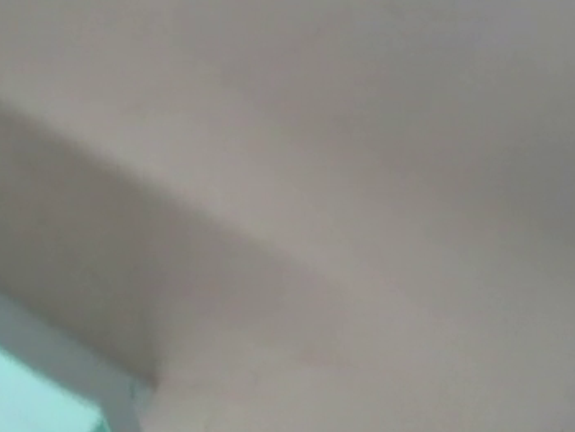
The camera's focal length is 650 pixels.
Point column 281, row 253 has a depth from the camera of three hundred fifty-two millimetres.
Looking at point column 354, row 391 and point column 436, row 13, what sits nearer the lens is point column 354, row 391.
The actual distance between point column 145, row 370 and point column 436, row 13 is close to two hundred sixty-four millimetres.
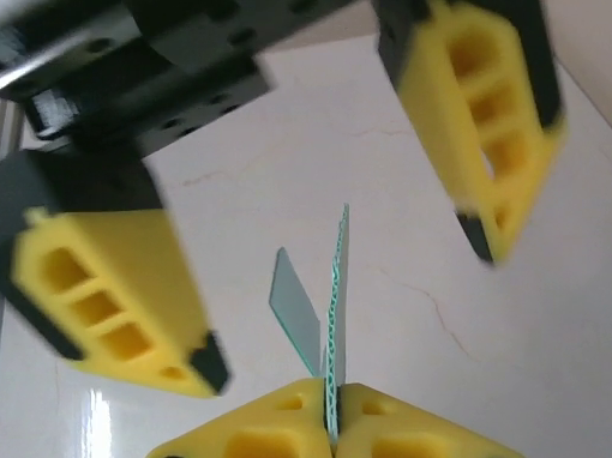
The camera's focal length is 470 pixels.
Point column 324, row 104 has a depth from the camera of six hundred millimetres.
The actual distance between point column 306, row 190 and point column 327, row 180 is close to twenty-six millimetres.
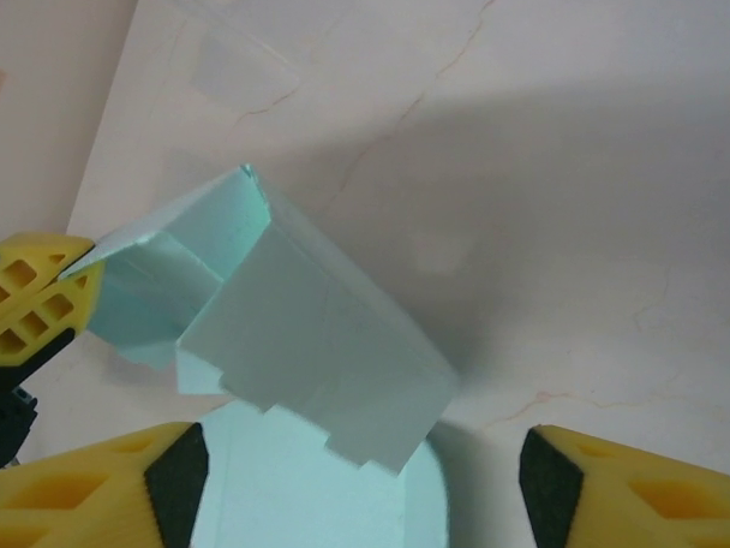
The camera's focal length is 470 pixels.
Point column 717, row 245 has a depth from the camera of one hundred fifty-two millimetres.
The actual distance between point column 343, row 190 and point column 722, row 422 is close to two hundred five millimetres.
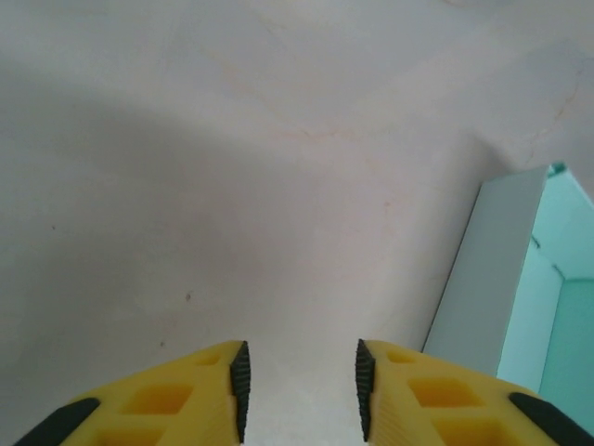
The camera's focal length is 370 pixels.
Point column 104, row 365 has a depth from the camera of one hundred eight millimetres.
The actual distance between point column 510, row 385 and point column 458, row 89 is close to one hundred ninety-one millimetres.
